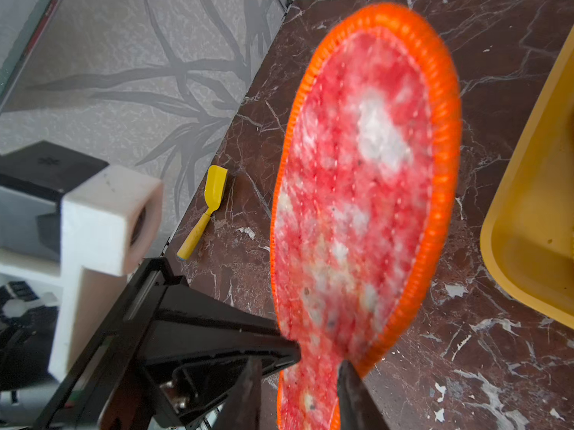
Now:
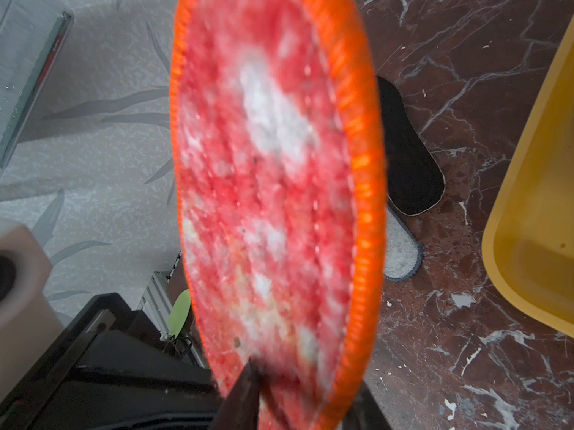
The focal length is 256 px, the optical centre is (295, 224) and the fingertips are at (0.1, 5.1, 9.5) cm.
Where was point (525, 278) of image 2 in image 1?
[516, 269]
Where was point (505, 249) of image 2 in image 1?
[500, 242]
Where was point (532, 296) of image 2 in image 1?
[523, 284]
